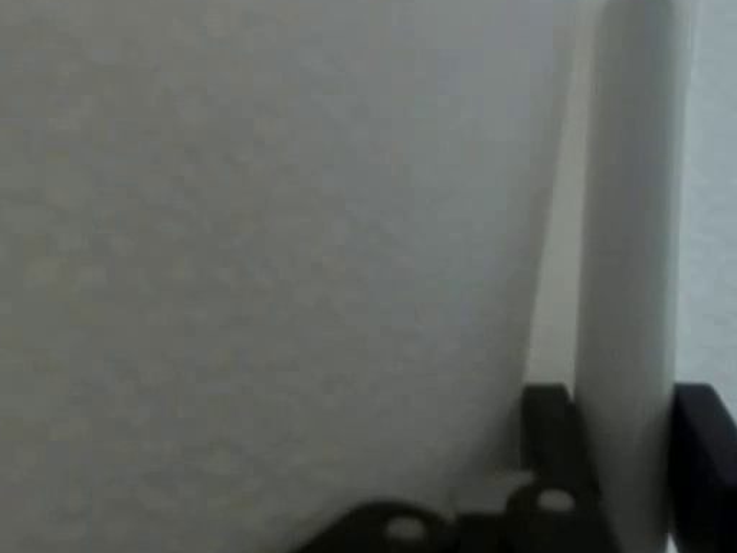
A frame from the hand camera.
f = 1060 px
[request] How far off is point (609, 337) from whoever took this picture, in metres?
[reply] Depth: 0.159 metres.
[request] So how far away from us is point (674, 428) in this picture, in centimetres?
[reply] I'd say 15.4 centimetres.
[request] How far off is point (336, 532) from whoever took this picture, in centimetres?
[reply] That's 11.8 centimetres.
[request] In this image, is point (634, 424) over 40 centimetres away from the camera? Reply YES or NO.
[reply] NO.
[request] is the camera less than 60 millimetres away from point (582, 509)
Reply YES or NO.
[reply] NO.
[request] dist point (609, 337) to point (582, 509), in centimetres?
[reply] Somewhere around 4.2 centimetres.
